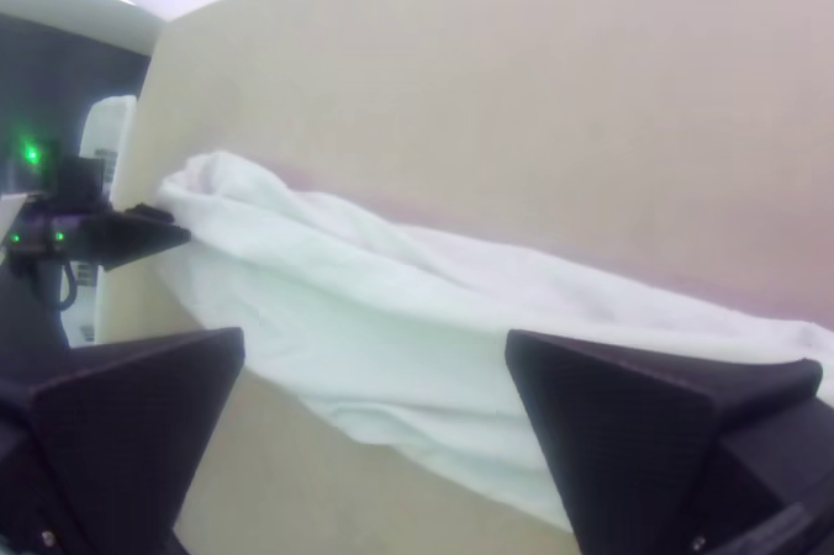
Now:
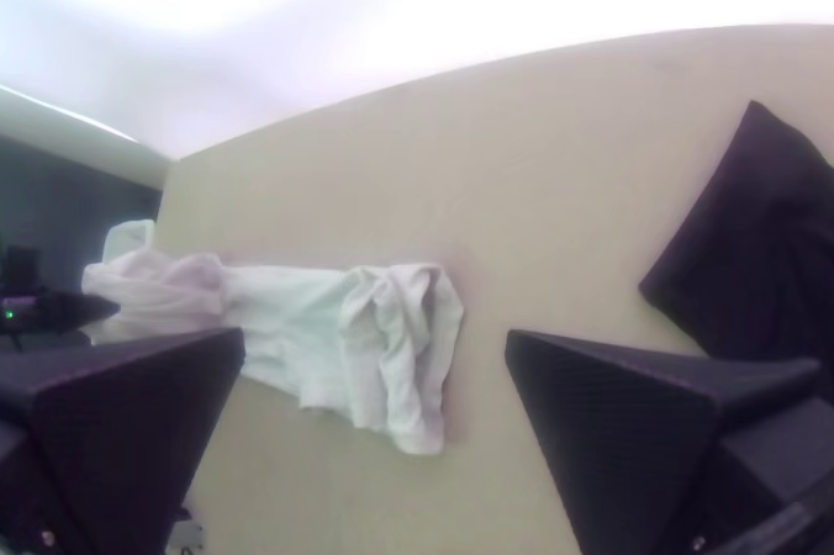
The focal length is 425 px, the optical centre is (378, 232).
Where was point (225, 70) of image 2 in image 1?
out of view
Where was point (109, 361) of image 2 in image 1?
on the gripper
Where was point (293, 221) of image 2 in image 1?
[327, 112]
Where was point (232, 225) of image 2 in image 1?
[232, 107]
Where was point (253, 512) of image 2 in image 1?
[241, 509]
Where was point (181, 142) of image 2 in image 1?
[177, 1]
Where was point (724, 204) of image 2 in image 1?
out of view
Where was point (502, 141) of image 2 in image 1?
[722, 56]
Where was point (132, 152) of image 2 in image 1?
[126, 15]
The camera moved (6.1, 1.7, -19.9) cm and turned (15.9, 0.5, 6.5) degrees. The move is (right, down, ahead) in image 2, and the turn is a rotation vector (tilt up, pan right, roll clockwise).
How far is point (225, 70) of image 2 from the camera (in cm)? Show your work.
Same point in image 1: out of view, so can't triangulate
Depth: about 68.7 cm
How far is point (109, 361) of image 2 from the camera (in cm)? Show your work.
Same point in image 1: it moves with the camera, so can't triangulate
Depth: about 5.6 cm
